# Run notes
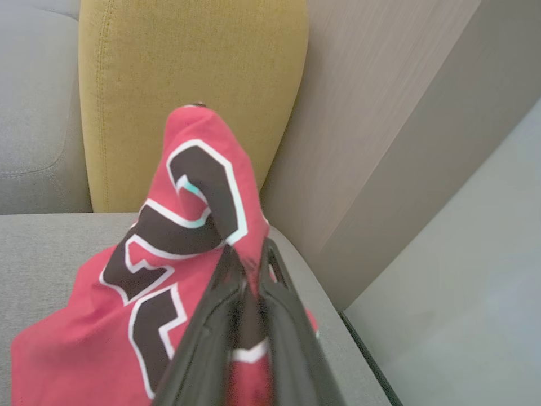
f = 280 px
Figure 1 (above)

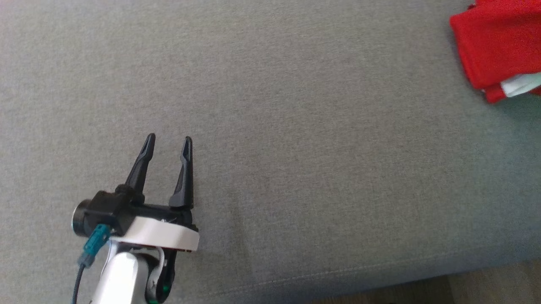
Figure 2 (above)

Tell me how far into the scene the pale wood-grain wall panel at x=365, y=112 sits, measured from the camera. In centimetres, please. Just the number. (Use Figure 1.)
37.9
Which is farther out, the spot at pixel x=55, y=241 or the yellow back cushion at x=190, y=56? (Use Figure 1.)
yellow back cushion at x=190, y=56
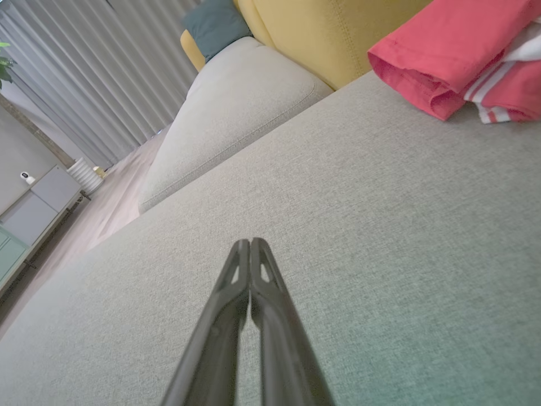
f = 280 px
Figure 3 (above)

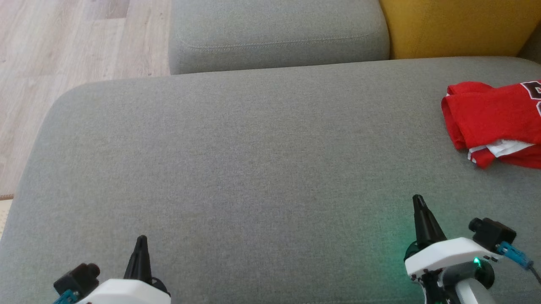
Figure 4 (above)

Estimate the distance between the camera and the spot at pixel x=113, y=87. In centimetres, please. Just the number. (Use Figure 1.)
33.7
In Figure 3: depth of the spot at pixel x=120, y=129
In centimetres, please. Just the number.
365.8
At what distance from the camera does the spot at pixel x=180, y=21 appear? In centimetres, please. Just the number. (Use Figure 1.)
31.7
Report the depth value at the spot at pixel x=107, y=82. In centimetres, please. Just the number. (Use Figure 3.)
336.4
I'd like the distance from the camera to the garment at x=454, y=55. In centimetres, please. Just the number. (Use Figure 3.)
19.8
